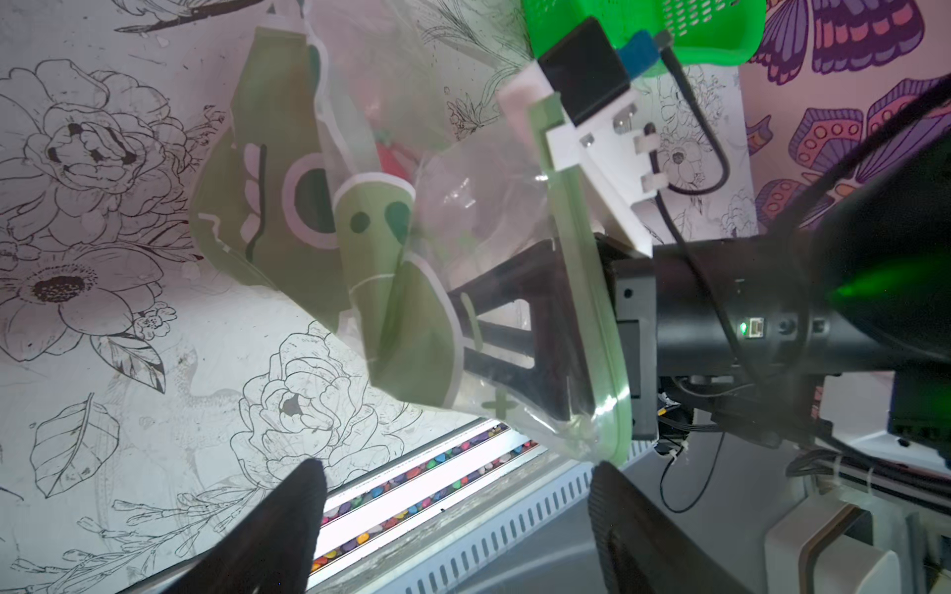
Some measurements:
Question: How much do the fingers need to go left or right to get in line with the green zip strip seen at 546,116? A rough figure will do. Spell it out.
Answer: Right by thirty-two millimetres

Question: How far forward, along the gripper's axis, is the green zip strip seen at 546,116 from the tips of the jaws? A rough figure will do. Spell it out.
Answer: Seventy-six millimetres

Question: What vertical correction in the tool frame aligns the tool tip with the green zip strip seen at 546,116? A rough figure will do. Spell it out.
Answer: Up by eighty-six millimetres

